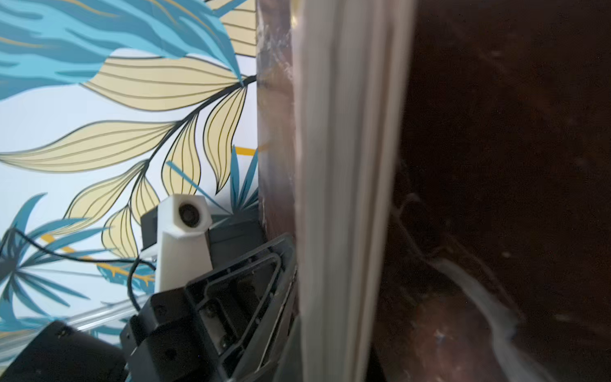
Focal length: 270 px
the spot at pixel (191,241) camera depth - 9.1 inches
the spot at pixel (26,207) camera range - 18.7 inches
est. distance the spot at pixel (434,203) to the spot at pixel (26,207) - 24.3 inches
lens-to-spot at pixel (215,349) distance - 6.8 inches
